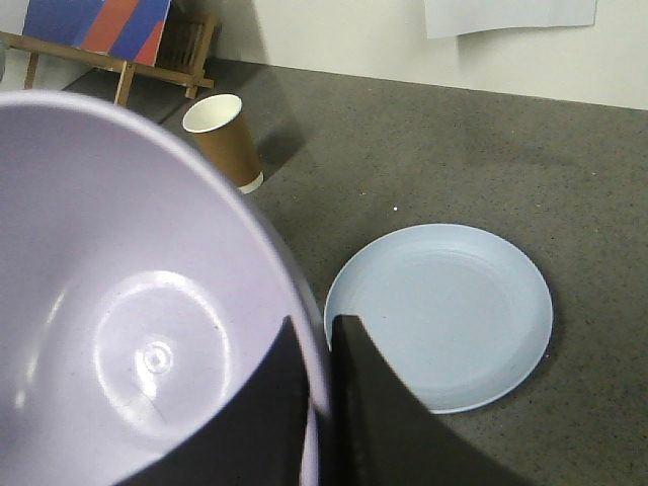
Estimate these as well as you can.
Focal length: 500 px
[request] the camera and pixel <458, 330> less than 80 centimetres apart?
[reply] Yes.
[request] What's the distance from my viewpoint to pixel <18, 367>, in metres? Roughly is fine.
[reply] About 0.16 metres.
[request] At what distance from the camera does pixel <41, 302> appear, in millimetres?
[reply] 158 millimetres.
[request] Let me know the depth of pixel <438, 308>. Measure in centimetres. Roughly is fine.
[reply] Estimated at 52 centimetres.
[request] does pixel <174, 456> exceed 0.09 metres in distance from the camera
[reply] No.
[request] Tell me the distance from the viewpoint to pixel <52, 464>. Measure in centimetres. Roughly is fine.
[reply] Looks like 15 centimetres.
